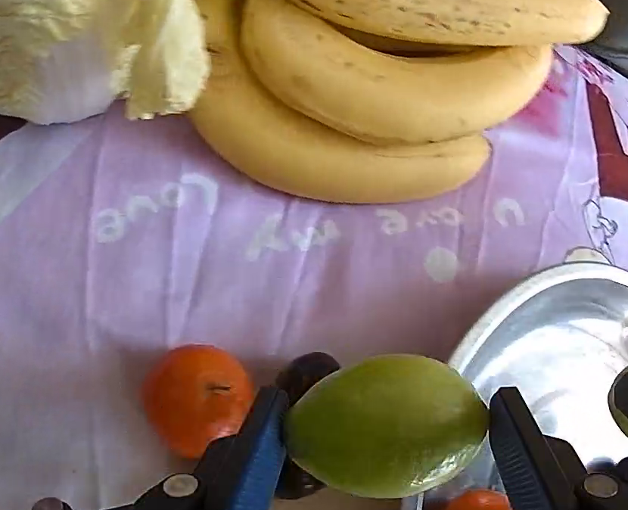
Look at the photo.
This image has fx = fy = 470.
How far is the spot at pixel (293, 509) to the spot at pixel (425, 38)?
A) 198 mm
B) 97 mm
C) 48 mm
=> A
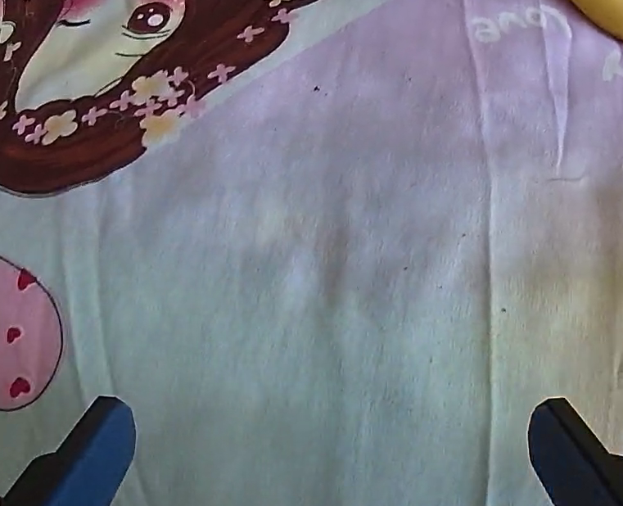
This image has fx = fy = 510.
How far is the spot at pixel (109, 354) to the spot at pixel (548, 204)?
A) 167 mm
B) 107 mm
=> A
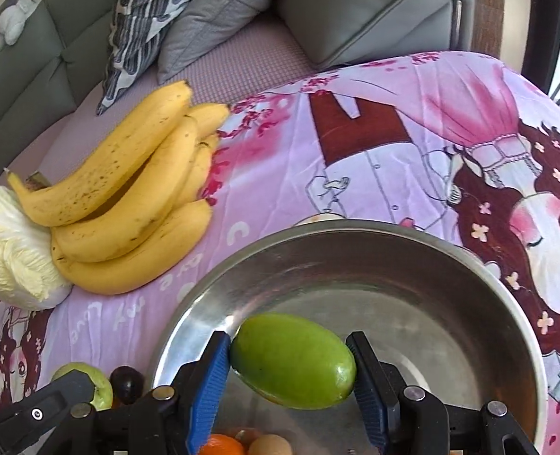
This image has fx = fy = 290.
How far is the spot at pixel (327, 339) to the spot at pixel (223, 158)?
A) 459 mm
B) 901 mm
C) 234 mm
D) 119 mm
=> C
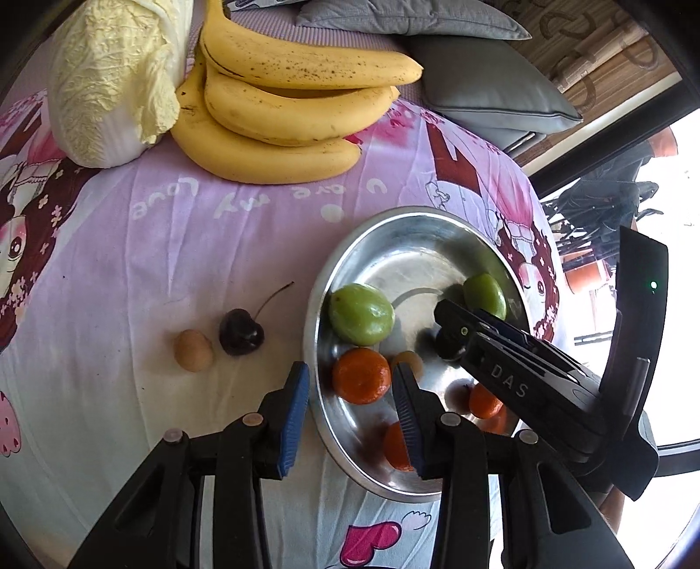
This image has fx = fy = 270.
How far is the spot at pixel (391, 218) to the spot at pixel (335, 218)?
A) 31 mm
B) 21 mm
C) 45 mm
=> C
